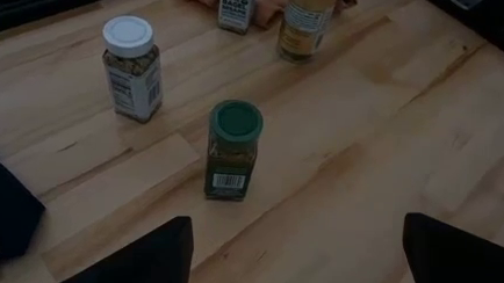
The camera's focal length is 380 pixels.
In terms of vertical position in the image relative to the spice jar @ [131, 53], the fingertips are further down.
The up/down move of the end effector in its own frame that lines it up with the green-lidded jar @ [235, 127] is 0.022 m down.
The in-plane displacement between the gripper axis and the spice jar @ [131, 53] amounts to 0.134 m left and 0.033 m up.
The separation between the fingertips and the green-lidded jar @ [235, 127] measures 0.209 m.
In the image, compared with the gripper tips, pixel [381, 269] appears lower.
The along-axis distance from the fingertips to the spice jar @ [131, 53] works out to 0.262 m.
